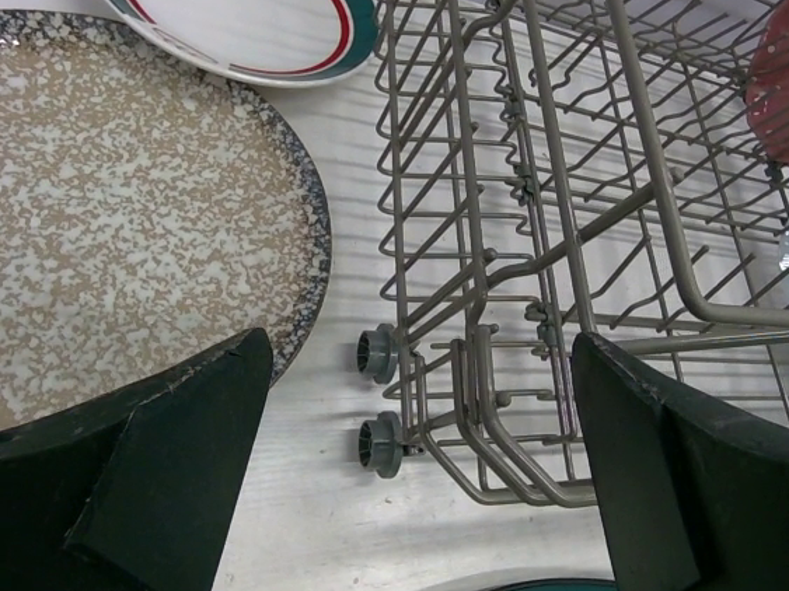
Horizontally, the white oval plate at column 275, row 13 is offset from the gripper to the left.
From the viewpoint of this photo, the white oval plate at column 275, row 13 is 405 millimeters away.
